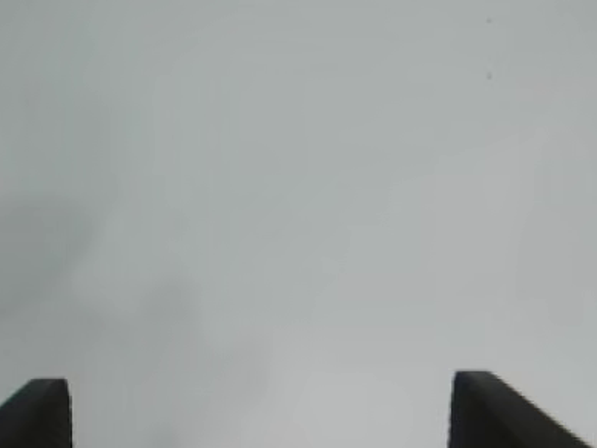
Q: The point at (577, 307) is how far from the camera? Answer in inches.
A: about 15.5 inches
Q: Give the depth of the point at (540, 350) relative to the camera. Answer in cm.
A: about 37.8 centimeters
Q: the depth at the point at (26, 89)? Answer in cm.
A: about 49.4 centimeters
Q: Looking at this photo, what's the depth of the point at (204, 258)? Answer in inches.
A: about 16.1 inches
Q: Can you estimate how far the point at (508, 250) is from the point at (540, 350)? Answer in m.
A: about 0.060 meters
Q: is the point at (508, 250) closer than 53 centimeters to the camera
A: yes
